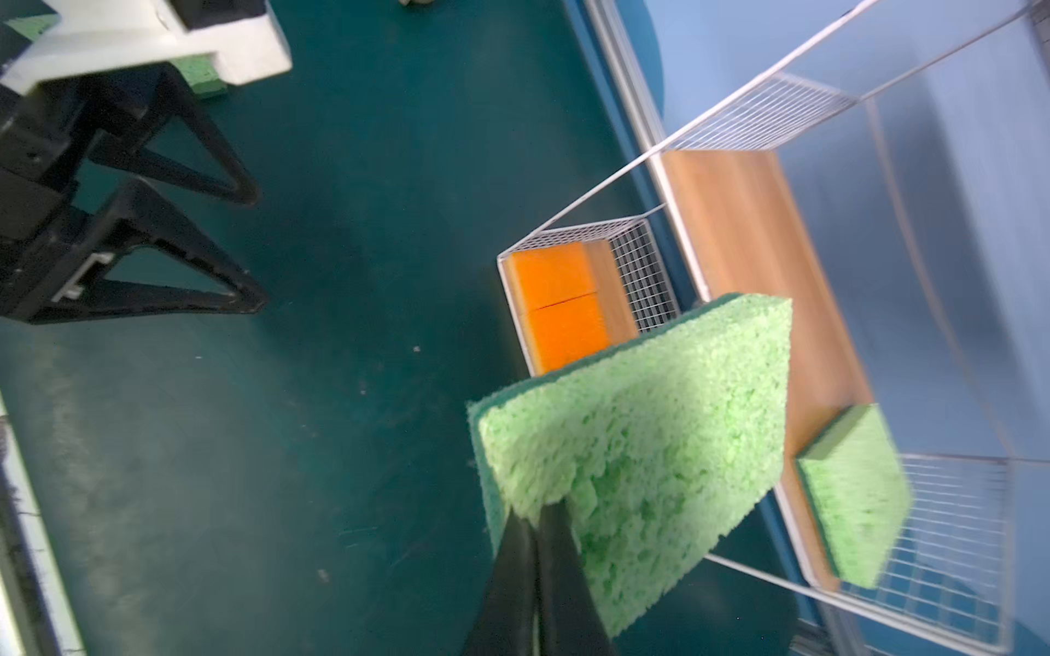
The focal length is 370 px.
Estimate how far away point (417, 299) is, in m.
0.40
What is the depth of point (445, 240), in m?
0.43
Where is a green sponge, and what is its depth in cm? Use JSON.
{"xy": [642, 455], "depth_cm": 9.6}
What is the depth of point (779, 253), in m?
0.32
